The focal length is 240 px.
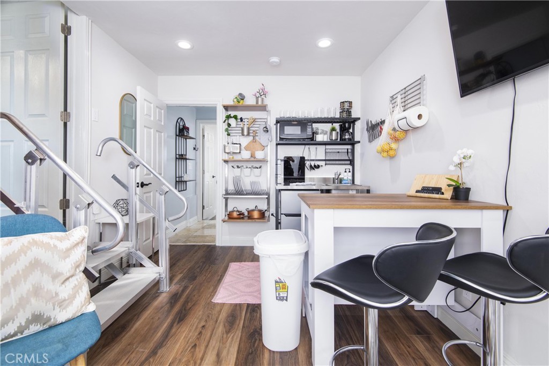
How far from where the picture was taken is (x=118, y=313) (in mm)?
1625

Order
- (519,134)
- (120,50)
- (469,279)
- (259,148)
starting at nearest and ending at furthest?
(469,279) → (519,134) → (120,50) → (259,148)

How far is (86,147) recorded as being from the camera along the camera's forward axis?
2334mm

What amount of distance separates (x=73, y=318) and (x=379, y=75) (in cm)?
350

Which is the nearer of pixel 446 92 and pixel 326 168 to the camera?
pixel 446 92

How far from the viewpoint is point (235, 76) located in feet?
12.2

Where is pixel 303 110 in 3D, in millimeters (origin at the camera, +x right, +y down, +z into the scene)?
(443, -1098, 3709)

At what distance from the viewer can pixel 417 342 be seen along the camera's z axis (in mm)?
1576

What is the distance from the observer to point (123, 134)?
291 cm

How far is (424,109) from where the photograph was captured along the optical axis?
2031 mm

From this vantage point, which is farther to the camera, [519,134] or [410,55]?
[410,55]

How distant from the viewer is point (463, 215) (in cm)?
134

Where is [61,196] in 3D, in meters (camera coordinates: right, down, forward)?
(-1.95, 0.12, 2.25)

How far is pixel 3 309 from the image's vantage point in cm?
94

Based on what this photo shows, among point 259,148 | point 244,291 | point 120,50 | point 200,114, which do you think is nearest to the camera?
point 244,291

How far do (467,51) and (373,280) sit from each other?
1534 mm

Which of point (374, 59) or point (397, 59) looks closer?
point (397, 59)

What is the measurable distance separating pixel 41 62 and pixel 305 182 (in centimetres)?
312

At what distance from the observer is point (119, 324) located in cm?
176

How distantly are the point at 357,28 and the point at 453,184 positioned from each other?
70.4 inches

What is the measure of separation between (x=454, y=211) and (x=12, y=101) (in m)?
3.38

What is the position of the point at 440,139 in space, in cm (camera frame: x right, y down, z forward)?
(131, -35, 192)

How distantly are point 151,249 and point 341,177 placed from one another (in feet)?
9.19
